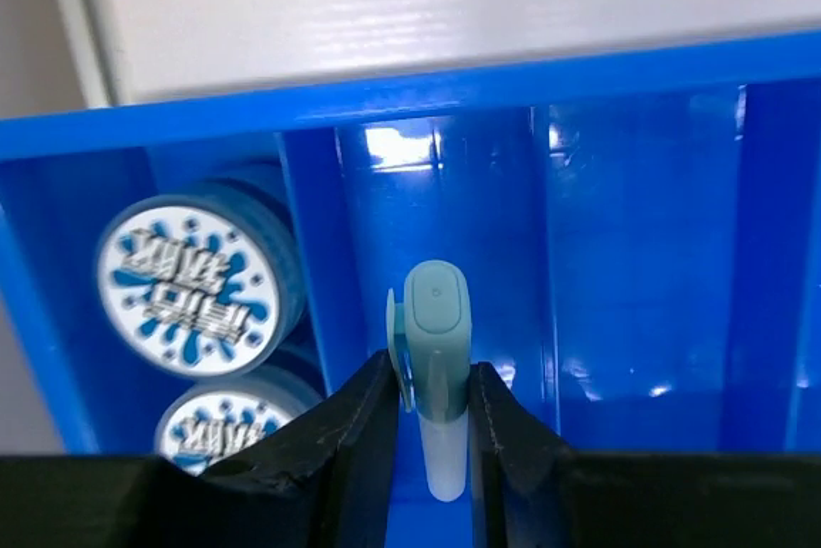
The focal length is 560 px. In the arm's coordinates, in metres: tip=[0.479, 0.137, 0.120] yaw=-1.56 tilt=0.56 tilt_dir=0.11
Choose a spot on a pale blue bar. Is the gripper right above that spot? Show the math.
Pale blue bar: pixel (436, 343)
Going straight down, the gripper lands at: (432, 367)
Error right in the picture: about 0.003 m
Error up in the picture: about 0.014 m
Picture right, in the arm's axes = (cos(yaw), sin(yaw)) = (cos(-1.56), sin(-1.56)) = (0.011, -1.000)
Picture up, in the arm's axes = (-sin(yaw), cos(yaw)) = (1.000, 0.011)
Move = error right * picture right + error up * picture up = 0.003 * (0.011, -1.000) + 0.014 * (1.000, 0.011) = (0.014, -0.003) m
New position = tip + move = (0.479, 0.137) + (0.014, -0.003) = (0.493, 0.134) m
Distance to move = sqrt(0.014^2 + (-0.003)^2) = 0.014 m
Lined up (within 0.02 m)? 0.014 < 0.02, so yes
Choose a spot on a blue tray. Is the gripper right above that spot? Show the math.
Blue tray: pixel (641, 286)
Going straight down, the gripper lands at: (432, 367)
Error right in the picture: about 0.080 m
Error up in the picture: about -0.006 m (measured parallel to the ground, though from here the point appears above the landing spot)
Picture right, in the arm's axes = (cos(yaw), sin(yaw)) = (cos(-1.56), sin(-1.56)) = (0.011, -1.000)
Picture up, in the arm's axes = (-sin(yaw), cos(yaw)) = (1.000, 0.011)
Move = error right * picture right + error up * picture up = 0.080 * (0.011, -1.000) + (-0.006) * (1.000, 0.011) = (-0.005, -0.080) m
New position = tip + move = (0.479, 0.137) + (-0.005, -0.080) = (0.474, 0.057) m
Distance to move = sqrt((-0.005)^2 + (-0.080)^2) = 0.080 m
Lined up (within 0.02 m)? 0.080 >= 0.02, so no
